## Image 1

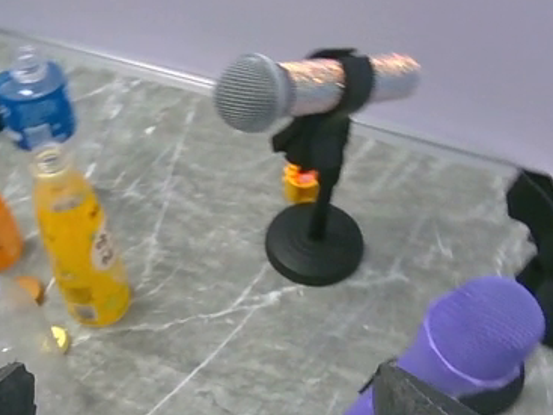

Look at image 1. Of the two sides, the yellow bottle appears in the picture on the left.
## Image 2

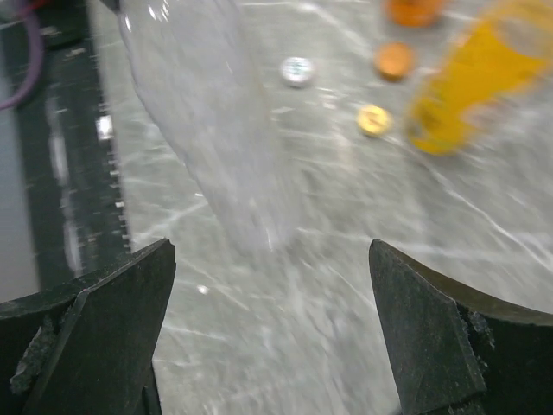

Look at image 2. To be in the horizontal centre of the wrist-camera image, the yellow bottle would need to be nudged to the left.
